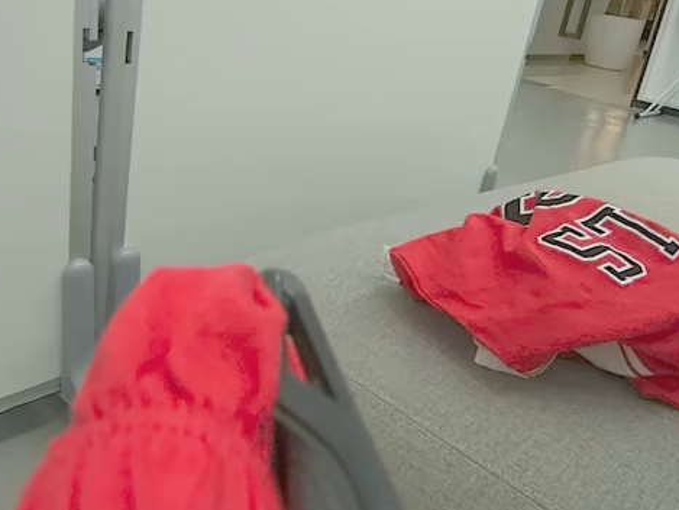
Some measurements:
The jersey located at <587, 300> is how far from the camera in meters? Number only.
0.464
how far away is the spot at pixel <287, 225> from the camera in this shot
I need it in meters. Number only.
1.036
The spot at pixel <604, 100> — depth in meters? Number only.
3.904
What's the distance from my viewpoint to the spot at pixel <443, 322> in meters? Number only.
0.534
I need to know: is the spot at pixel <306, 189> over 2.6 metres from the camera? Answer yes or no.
no
